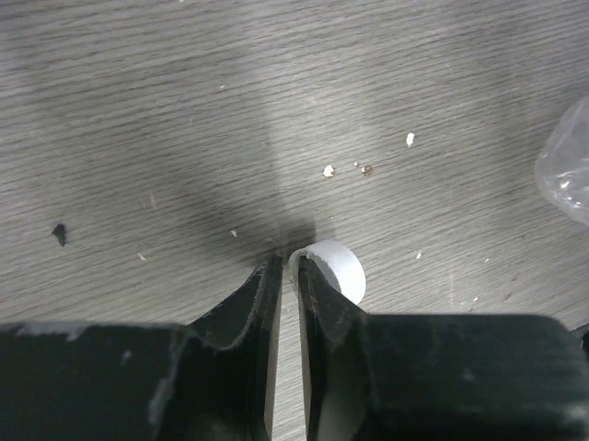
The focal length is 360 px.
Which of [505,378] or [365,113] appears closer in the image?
[505,378]

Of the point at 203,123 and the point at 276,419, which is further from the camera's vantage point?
the point at 276,419

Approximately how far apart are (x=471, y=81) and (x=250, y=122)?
0.091 metres

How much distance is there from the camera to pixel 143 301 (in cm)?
14.0

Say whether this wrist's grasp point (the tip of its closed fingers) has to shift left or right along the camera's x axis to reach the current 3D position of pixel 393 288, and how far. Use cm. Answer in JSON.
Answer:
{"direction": "right", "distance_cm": 5.3}

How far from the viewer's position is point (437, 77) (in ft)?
0.454

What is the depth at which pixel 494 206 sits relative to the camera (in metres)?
0.182

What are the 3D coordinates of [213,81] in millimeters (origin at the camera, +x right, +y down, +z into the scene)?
(-26, -45, 113)

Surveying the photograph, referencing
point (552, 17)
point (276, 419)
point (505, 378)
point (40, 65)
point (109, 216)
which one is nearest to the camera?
point (505, 378)

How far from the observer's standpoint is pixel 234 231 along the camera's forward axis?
0.458 feet

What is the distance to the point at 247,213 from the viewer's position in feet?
0.453

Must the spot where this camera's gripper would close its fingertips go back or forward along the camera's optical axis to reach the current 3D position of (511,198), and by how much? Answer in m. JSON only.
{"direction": "forward", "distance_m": 0.034}

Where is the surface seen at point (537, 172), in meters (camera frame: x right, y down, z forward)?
(0.123, -0.026, 0.181)

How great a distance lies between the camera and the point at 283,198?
140 mm

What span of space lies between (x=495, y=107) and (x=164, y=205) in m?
0.142

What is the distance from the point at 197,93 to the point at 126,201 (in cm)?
4.3

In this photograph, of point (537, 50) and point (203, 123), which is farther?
point (537, 50)

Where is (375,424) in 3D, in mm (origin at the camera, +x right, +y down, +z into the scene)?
(7, 17, 30)

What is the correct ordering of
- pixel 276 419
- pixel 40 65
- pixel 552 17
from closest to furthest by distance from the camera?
pixel 40 65 < pixel 552 17 < pixel 276 419

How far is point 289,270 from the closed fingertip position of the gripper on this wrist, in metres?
0.007

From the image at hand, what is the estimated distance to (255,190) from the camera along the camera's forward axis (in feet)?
0.443

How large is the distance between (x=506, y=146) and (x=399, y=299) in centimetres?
9.0

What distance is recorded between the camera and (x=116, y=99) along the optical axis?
10.7 cm

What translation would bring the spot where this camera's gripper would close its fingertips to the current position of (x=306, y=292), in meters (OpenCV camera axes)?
(0.006, 0.002, -0.046)

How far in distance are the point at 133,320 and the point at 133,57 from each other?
97 mm

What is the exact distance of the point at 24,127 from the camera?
102 mm
